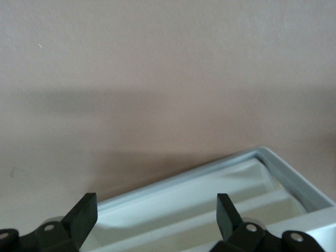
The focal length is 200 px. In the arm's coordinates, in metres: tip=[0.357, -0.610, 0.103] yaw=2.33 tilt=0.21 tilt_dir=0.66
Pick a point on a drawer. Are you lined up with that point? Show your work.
Drawer: at (210, 203)
Going straight down, the gripper lands at: (163, 150)
Offset right in the picture ≈ 0.062 m
Offset up in the picture ≈ -0.070 m
Picture right, in the arm's axes = (cos(yaw), sin(yaw)) = (cos(2.33), sin(2.33)) = (-0.688, 0.725)
Picture up, in the arm's axes = (-sin(yaw), cos(yaw)) = (-0.725, -0.688)
Move = offset right × picture right + offset up × picture up = 0.062 × (-0.688, 0.725) + (-0.070) × (-0.725, -0.688) = (0.008, 0.093) m
New position = tip + move = (0.357, -0.610) + (0.008, 0.093) = (0.365, -0.517) m
Length of the move = √(0.008² + 0.093²) = 0.093 m
Lined up (within 0.02 m)? 0.093 ≥ 0.02, so no
